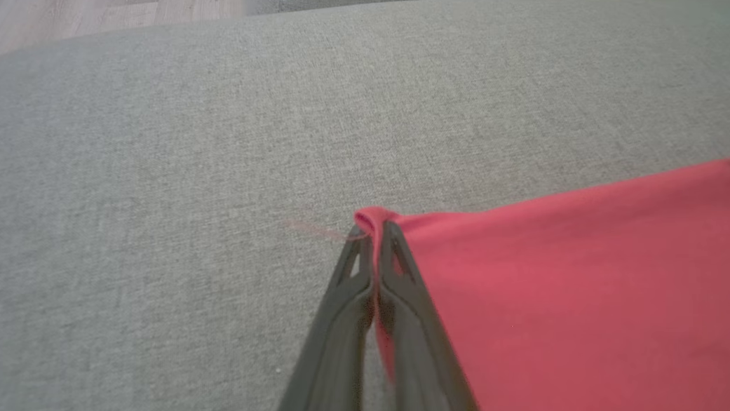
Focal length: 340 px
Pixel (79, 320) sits 12 centimetres from the camera.
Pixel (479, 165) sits 15 centimetres from the camera.
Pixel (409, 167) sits 15 centimetres from the camera.
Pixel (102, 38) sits 23 centimetres from the camera.
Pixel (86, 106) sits 18 centimetres from the camera.
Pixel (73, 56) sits 21 centimetres from the camera.
